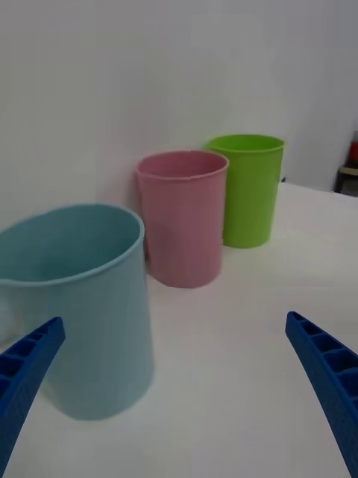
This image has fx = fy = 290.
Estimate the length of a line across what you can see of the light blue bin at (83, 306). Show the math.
Actual span ≈ 26.5 cm
Opposite edges: (65, 208), (82, 419)
Span in pixels = √((82 − 65)² + (419 − 208)²) = 212 px
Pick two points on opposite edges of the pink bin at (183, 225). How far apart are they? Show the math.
Actual span ≈ 26.7 cm
Opposite edges: (173, 286), (183, 151)
Span in pixels = √((183 − 173)² + (286 − 151)²) = 135 px
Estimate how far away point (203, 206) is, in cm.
48.7
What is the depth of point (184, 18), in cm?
51.7
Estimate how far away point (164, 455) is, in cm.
32.4
